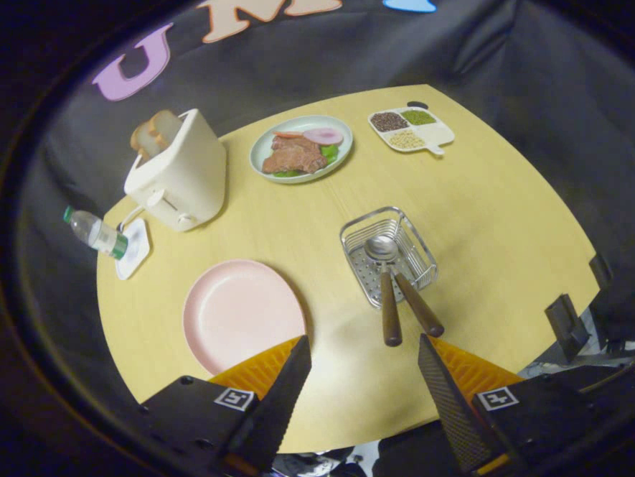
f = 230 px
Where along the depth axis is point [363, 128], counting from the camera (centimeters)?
Roughly 47.0 centimeters.
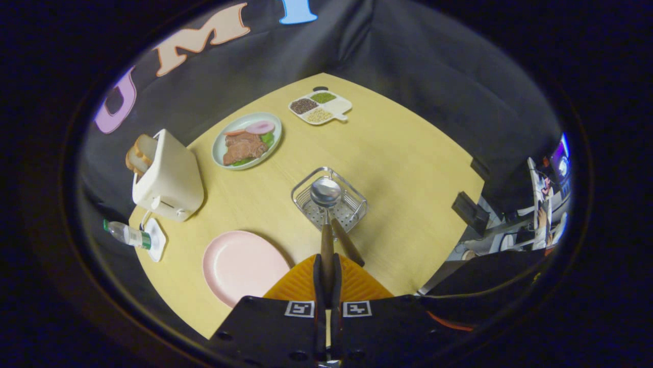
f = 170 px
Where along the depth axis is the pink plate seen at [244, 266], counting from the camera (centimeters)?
Roughly 26.2 centimeters.
